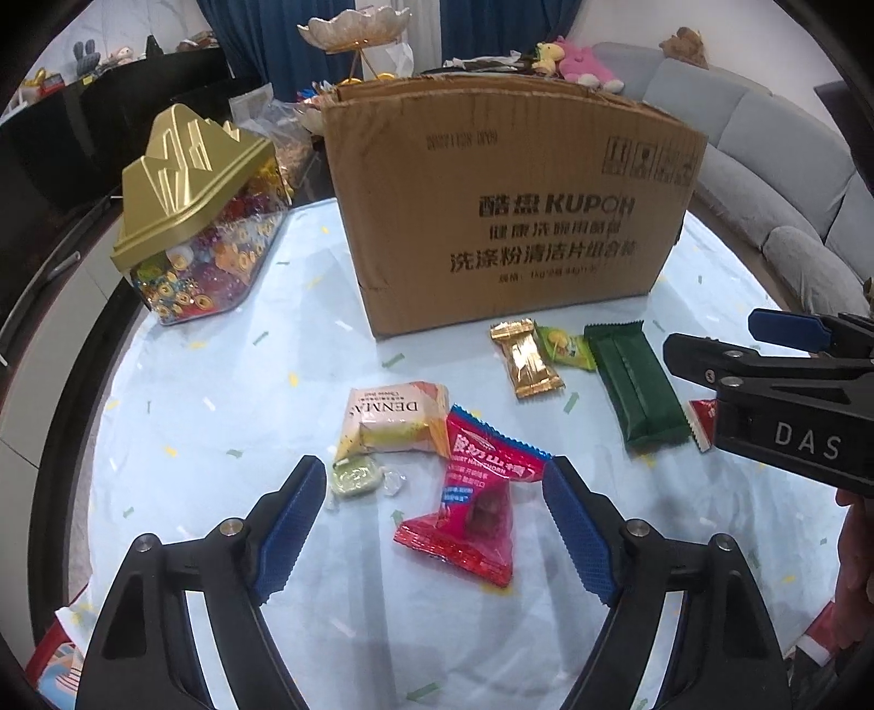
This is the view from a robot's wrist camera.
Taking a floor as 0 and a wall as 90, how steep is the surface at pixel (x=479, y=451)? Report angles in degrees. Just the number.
8
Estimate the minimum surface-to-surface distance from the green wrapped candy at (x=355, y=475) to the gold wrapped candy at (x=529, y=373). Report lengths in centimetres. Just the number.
8.8
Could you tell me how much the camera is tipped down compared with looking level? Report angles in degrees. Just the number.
52
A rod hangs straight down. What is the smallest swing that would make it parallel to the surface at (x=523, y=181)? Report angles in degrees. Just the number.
1
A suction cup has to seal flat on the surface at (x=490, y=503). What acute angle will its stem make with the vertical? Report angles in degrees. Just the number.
47
